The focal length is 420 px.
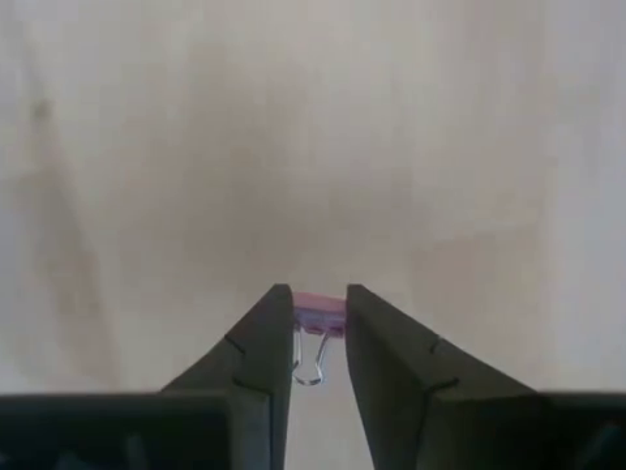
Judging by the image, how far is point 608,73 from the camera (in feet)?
0.427

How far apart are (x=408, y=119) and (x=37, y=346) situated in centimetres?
12.7

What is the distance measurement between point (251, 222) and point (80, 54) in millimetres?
63

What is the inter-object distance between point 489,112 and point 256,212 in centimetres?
7.4

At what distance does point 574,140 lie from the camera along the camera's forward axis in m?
0.133

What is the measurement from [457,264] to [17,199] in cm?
13.0

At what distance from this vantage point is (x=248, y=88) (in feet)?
0.374

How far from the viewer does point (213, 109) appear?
11.4 centimetres

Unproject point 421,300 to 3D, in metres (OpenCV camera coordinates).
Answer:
(0.035, 0.021, 0.137)

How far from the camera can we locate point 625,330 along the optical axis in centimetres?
15.2

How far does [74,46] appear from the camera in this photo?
0.342 ft

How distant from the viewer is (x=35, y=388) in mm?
121

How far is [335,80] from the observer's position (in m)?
0.118

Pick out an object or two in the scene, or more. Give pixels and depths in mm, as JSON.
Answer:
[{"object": "small pink binder clip", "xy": [321, 311], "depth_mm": 104}]

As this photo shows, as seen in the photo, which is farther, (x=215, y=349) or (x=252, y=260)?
(x=252, y=260)

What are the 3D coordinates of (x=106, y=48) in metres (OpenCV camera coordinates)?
(-0.053, -0.048, 0.106)

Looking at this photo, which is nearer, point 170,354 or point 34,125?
point 34,125

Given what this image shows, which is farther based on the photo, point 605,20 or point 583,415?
point 605,20
